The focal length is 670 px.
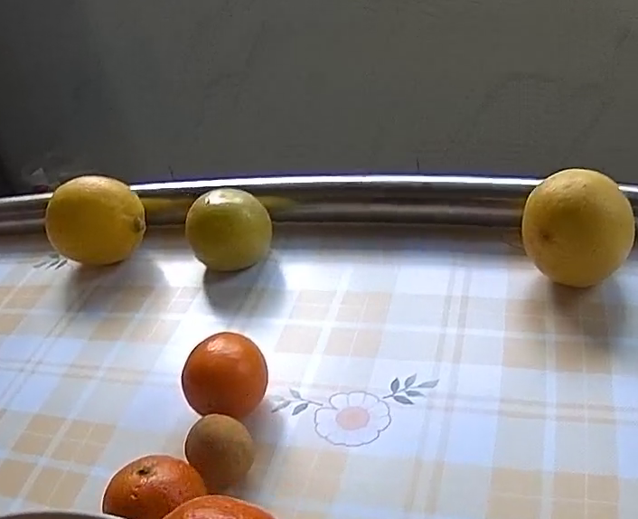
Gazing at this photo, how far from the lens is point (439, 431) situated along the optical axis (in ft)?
0.84

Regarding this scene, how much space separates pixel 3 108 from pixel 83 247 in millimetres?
1447

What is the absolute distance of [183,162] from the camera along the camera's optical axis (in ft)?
5.23

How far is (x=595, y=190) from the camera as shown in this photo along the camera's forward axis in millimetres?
295

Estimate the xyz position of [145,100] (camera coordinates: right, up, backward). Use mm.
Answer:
(-393, 381, -1521)

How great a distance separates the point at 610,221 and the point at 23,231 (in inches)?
15.32

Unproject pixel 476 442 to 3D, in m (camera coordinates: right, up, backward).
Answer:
(0.062, -0.068, -0.250)

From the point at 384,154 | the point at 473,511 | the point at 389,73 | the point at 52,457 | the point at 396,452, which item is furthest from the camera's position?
the point at 384,154

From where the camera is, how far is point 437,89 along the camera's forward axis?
4.446 ft

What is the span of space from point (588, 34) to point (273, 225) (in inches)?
41.63

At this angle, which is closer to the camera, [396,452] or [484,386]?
[396,452]

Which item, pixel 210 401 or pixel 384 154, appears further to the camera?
pixel 384 154

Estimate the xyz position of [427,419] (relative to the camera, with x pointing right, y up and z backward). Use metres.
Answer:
(0.045, -0.063, -0.263)

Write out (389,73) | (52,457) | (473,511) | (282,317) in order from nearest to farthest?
(473,511)
(52,457)
(282,317)
(389,73)

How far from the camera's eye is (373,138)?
1.46 meters

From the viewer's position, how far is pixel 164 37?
1.42 metres

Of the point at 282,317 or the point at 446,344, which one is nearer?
the point at 446,344

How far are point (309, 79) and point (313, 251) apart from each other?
1097 mm

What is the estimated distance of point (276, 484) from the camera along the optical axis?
0.25 metres

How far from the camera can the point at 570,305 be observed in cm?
30.9

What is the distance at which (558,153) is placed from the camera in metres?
1.35

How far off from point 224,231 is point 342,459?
0.15m

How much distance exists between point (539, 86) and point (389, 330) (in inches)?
44.52
